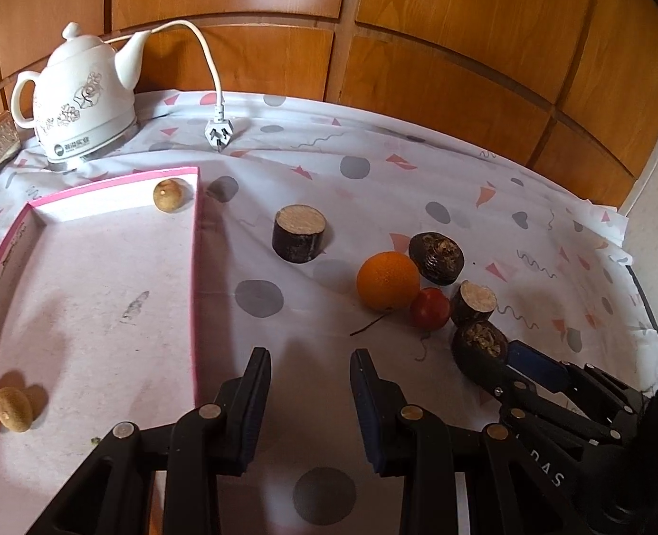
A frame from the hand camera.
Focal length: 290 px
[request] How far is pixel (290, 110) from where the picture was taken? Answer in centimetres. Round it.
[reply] Roughly 36 cm from the viewpoint.
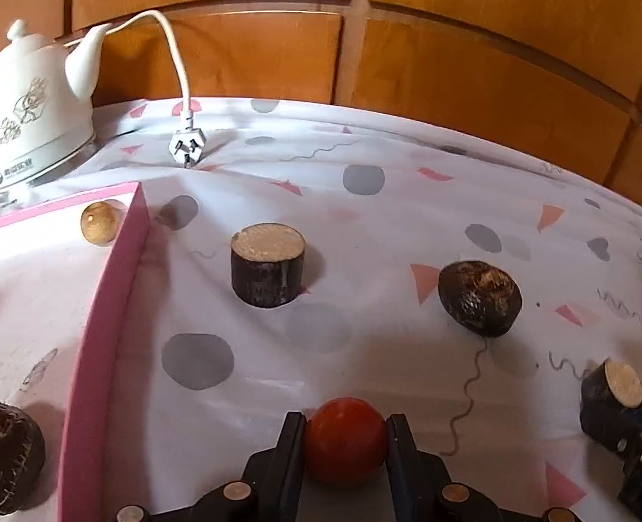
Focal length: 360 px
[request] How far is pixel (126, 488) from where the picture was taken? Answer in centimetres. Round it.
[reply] Roughly 9 cm from the viewpoint.
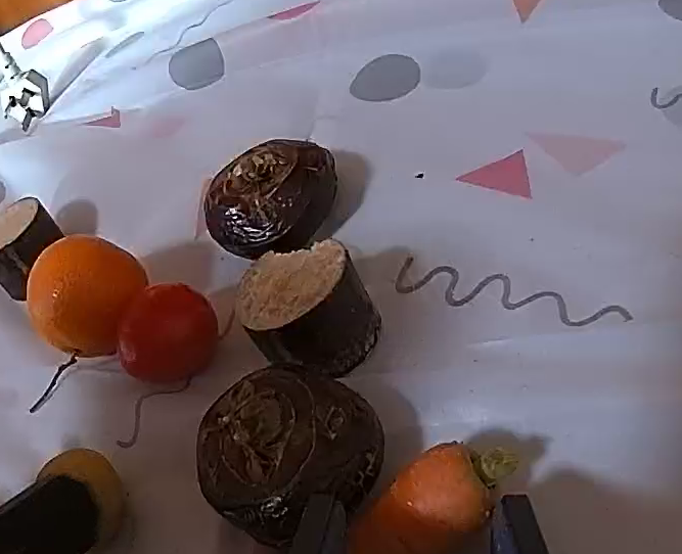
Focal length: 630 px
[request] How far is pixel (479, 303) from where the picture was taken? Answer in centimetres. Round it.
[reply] Roughly 17 cm from the viewpoint.
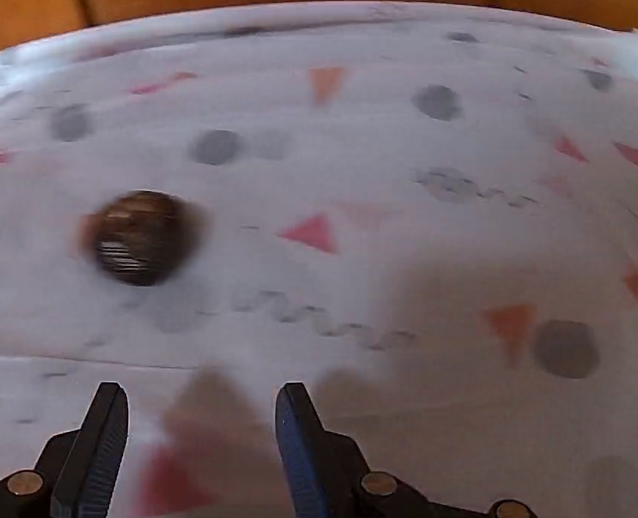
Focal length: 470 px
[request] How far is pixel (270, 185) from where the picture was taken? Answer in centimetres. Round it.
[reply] Roughly 23 cm from the viewpoint.
